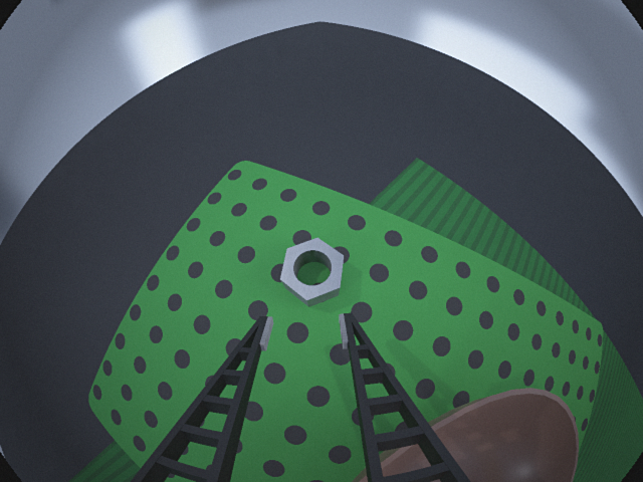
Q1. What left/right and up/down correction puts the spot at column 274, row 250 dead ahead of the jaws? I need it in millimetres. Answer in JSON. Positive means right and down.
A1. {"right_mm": -27, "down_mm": -10}

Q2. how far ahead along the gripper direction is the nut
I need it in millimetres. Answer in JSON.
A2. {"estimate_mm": 59}

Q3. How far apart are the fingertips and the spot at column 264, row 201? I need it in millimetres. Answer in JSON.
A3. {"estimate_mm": 125}

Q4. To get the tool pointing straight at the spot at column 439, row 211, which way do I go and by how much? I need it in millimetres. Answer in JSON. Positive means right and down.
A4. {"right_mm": 116, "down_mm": -39}

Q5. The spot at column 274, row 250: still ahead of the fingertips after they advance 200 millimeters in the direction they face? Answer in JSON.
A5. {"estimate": false}

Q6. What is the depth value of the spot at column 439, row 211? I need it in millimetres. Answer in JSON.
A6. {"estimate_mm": 198}

